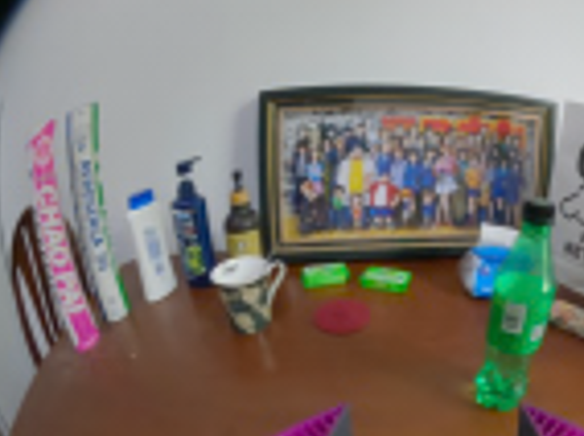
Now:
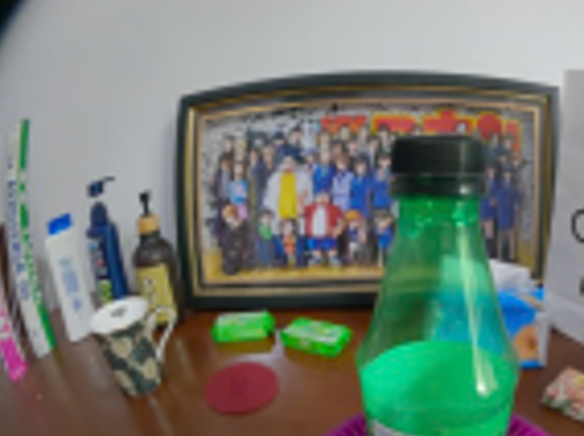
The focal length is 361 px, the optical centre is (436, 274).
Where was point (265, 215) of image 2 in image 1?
[337, 190]
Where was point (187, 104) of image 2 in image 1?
[266, 99]
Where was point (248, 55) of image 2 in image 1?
[314, 58]
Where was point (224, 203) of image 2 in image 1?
[302, 180]
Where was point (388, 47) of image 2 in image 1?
[430, 62]
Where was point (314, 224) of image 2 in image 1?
[376, 197]
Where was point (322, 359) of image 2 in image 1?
[393, 295]
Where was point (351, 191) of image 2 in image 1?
[405, 174]
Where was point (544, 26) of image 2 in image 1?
[549, 49]
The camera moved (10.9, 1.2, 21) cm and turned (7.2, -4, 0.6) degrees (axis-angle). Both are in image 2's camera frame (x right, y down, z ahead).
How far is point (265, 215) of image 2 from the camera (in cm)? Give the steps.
In image 1: (337, 190)
Lens distortion: too large to triangulate
Depth ≈ 49.0 cm
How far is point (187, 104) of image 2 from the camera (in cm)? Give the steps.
In image 1: (266, 99)
Lens distortion: too large to triangulate
Depth ≈ 41.2 cm
